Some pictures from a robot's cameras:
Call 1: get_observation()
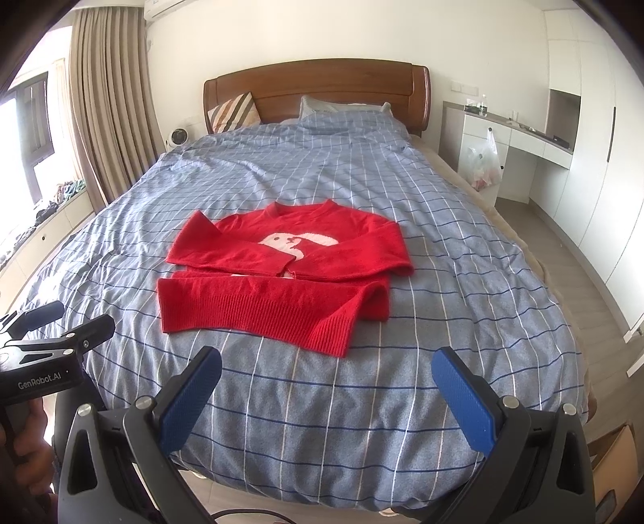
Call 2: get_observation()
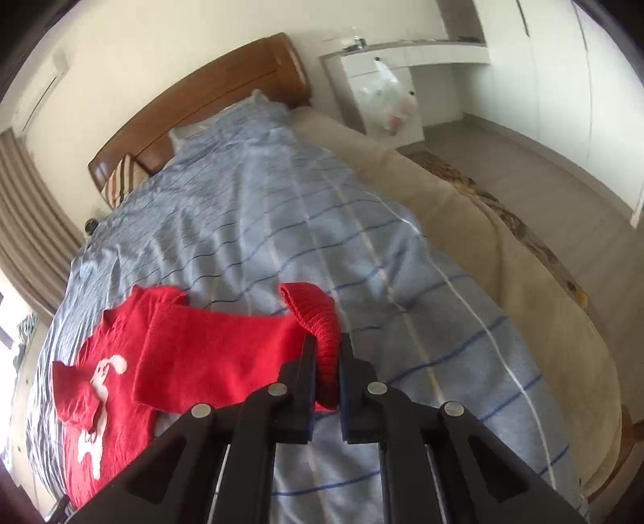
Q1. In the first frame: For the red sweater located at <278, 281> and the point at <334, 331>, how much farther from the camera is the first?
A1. The gap is 4.9 centimetres.

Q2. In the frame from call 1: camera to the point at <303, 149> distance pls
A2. The point at <303, 149> sits about 106.2 centimetres away.

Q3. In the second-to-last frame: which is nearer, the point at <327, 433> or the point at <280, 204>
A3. Going with the point at <327, 433>.

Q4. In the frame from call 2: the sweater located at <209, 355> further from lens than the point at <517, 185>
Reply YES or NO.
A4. NO

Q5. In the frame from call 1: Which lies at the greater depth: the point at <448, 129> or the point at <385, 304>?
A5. The point at <448, 129> is more distant.

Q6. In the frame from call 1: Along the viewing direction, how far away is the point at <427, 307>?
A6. Maybe 33.9 centimetres.

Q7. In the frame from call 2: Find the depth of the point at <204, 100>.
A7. Roughly 118.7 centimetres from the viewpoint.

